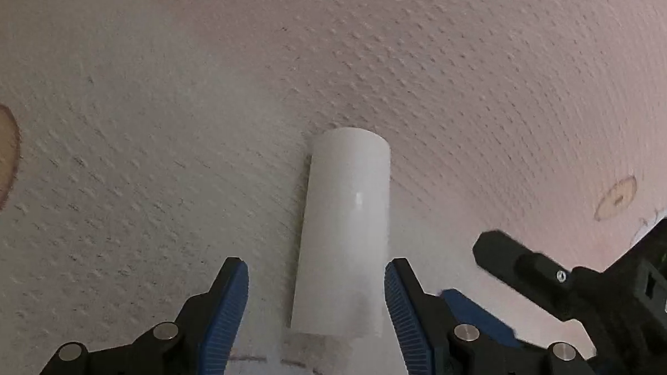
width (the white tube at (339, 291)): 4 cm
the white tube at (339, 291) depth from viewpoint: 14 cm
